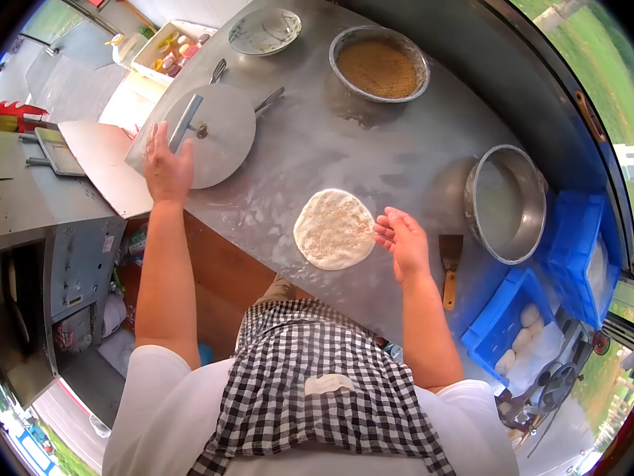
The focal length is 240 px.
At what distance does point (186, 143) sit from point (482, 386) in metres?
0.631

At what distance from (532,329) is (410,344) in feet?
2.170

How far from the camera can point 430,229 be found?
53.1 cm

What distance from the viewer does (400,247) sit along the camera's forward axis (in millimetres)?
391

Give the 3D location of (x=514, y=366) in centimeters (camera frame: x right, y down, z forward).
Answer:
(71.6, 45.0, 56.9)

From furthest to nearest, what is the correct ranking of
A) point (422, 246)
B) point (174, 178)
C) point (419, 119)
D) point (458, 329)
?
point (458, 329)
point (419, 119)
point (422, 246)
point (174, 178)

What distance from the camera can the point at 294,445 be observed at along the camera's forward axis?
5.04 inches

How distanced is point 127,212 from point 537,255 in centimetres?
150.2

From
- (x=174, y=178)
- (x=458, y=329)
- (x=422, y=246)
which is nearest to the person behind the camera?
(x=174, y=178)

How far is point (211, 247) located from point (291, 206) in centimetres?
109.9

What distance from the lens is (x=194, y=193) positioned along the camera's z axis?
50.6 cm

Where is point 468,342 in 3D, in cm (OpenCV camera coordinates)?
(40.8, 27.5, 51.8)

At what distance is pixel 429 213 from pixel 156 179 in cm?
55.9

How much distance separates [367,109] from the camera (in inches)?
19.52

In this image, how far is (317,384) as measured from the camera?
21.9 centimetres

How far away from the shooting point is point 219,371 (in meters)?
0.236

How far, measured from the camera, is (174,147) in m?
0.388

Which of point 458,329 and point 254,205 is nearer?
point 254,205

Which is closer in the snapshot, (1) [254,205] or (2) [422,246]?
(2) [422,246]

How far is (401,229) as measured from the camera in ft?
1.306

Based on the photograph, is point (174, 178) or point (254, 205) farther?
point (254, 205)

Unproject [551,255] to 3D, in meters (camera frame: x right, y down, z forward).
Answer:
(0.723, 0.040, 0.487)

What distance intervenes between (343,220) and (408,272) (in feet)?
0.611
